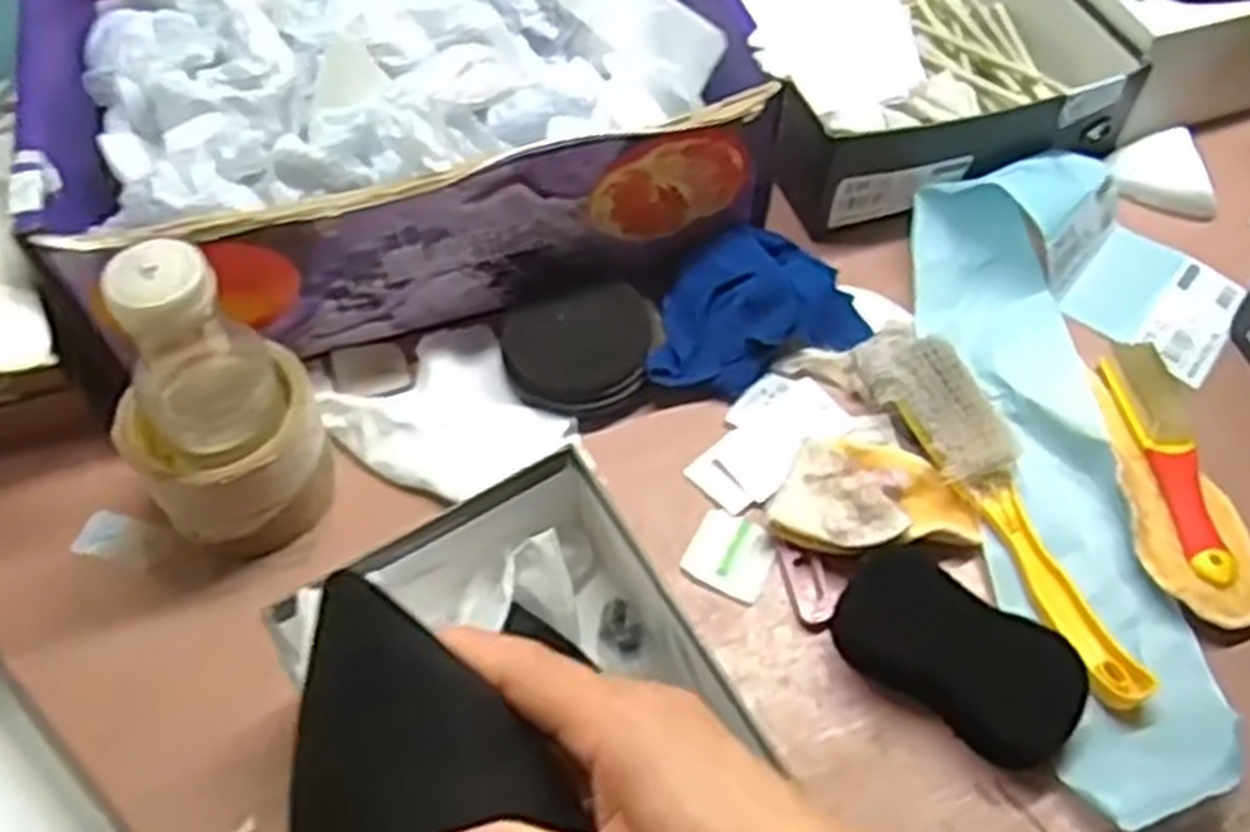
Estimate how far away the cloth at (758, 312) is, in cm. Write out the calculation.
Endpoints: (649, 381), (847, 293)
True size ≈ 13.6 cm
Apparent size = sqrt((847 - 649)^2 + (381 - 293)^2) = 217 px
Focal length ≈ 1080 px
Distance = focal length * true size / apparent size = 1080 * 13.6 / 217 = 67.7 cm
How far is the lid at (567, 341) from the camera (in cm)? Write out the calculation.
Endpoints: (498, 339), (656, 339)
True size ≈ 9.5 cm
Apparent size = 656 - 498 = 158 px
Distance = focal length * true size / apparent size = 1080 * 9.5 / 158 = 64.9 cm
